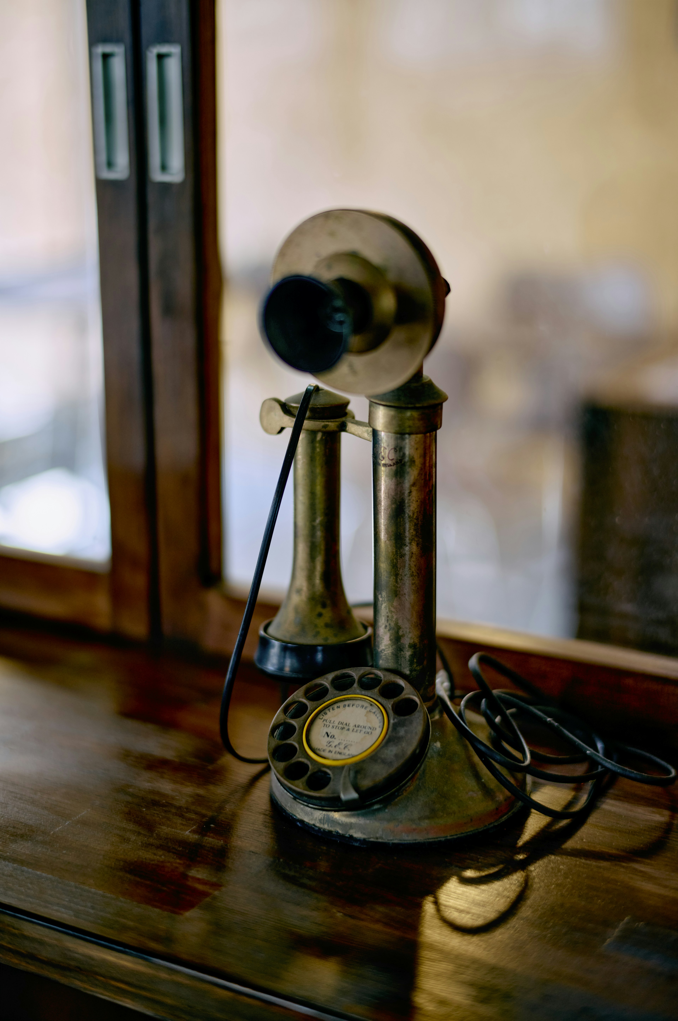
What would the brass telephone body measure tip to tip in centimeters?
roughly 29.5 centimetres
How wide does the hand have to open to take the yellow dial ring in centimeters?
roughly 4.2 centimetres
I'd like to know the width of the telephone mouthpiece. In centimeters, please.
roughly 4.4 centimetres
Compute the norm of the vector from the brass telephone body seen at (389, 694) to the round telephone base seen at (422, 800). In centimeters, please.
roughly 5.4 centimetres
